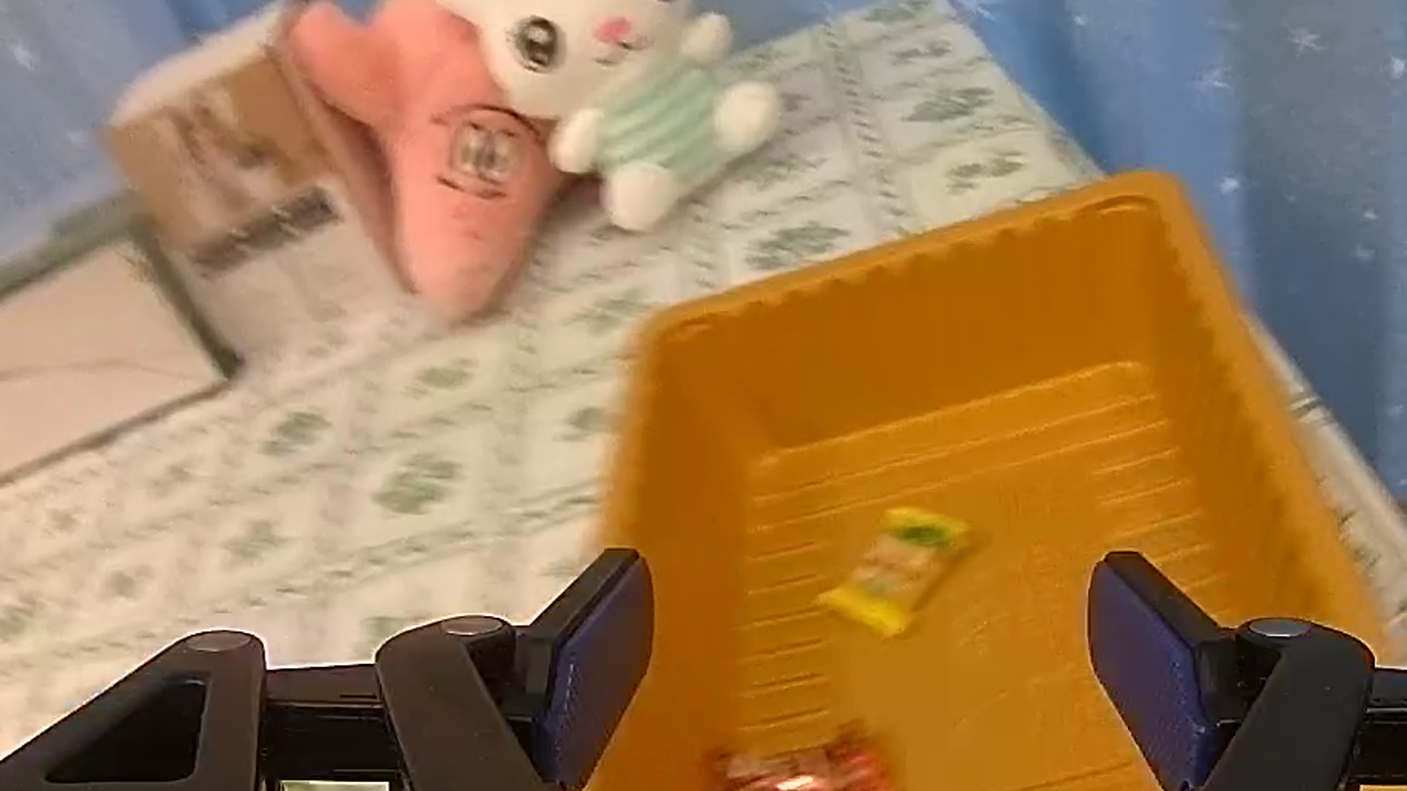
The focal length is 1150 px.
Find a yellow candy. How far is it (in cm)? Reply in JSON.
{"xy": [898, 567], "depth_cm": 37.4}
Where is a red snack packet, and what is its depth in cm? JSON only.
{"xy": [806, 782], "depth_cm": 31.4}
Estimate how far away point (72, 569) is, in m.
0.544
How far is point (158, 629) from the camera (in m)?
0.479
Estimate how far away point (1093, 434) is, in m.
0.411
